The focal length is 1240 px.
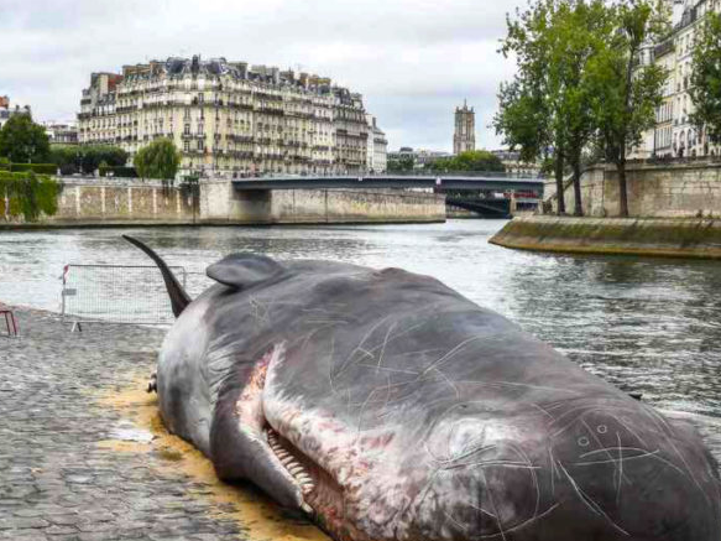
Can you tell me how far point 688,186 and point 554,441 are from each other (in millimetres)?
61208

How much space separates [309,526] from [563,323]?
20.7m

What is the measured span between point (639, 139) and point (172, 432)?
6065cm

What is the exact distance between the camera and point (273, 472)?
293 inches

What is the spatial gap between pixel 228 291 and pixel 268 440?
6.67ft

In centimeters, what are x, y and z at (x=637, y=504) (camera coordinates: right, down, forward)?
(124, 105, 567)

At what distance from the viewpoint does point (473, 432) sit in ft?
19.8

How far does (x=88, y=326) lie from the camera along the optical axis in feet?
64.4

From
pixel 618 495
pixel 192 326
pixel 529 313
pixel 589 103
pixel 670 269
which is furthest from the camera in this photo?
pixel 589 103

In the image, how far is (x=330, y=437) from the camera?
22.5ft

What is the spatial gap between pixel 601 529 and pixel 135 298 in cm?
2158

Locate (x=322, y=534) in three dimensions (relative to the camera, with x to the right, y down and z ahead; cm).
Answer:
(-22, 152, 712)

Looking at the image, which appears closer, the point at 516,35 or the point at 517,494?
the point at 517,494

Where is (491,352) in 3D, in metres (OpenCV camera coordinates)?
(0.71, 0.45, 6.84)

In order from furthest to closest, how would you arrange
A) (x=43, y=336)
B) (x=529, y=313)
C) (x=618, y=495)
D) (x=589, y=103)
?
(x=589, y=103) → (x=529, y=313) → (x=43, y=336) → (x=618, y=495)

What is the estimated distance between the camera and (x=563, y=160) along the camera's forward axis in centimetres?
7385

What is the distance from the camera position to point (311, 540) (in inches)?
277

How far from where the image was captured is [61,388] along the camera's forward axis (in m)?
12.7

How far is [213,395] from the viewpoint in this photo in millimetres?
8539

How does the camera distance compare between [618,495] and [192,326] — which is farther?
[192,326]

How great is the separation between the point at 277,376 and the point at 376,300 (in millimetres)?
869

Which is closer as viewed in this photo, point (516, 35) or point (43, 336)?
point (43, 336)

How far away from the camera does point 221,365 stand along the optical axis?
27.7 feet
